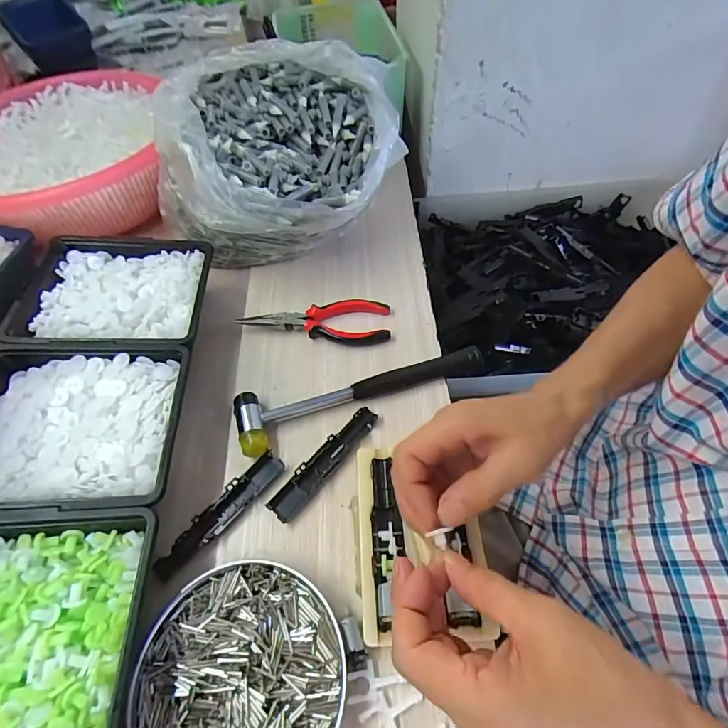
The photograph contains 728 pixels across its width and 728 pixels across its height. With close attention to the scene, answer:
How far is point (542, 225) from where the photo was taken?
2.274 feet

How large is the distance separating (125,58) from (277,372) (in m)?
1.027

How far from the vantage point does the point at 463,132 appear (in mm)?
615

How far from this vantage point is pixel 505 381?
49.5 cm

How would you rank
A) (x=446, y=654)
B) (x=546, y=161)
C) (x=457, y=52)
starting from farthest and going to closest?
1. (x=546, y=161)
2. (x=457, y=52)
3. (x=446, y=654)

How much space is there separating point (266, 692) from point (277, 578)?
64mm

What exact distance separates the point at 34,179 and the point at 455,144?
55.7cm

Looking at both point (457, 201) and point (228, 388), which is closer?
point (228, 388)

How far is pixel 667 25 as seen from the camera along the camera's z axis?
20.62 inches

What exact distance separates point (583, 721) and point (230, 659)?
0.209m

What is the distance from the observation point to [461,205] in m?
0.701

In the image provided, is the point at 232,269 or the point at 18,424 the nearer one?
the point at 18,424

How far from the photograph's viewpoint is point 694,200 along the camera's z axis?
287 mm

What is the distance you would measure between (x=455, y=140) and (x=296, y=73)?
0.840 ft

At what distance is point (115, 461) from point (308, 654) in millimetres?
201

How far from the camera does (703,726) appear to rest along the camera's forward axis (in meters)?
0.171

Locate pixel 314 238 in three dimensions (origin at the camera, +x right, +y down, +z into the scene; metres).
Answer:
(-0.055, -0.140, 0.467)

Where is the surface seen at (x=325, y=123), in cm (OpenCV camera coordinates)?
(-4.3, -27.5, 47.8)

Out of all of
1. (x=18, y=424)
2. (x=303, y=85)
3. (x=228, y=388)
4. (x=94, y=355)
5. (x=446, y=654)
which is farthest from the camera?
(x=303, y=85)

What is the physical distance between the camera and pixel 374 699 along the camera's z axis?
0.269 m

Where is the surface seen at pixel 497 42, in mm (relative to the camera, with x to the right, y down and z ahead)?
(170, -411, 535)

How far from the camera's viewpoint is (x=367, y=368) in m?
0.412

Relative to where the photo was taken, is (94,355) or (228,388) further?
(228,388)
